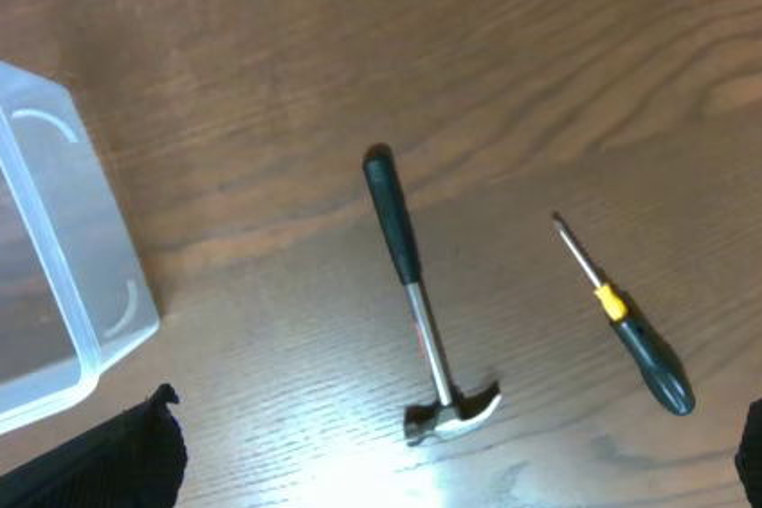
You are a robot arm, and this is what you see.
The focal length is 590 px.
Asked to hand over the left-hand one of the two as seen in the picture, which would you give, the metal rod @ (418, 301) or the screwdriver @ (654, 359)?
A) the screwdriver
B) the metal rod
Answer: B)
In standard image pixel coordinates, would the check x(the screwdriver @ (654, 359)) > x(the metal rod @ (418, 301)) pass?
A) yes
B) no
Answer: A)
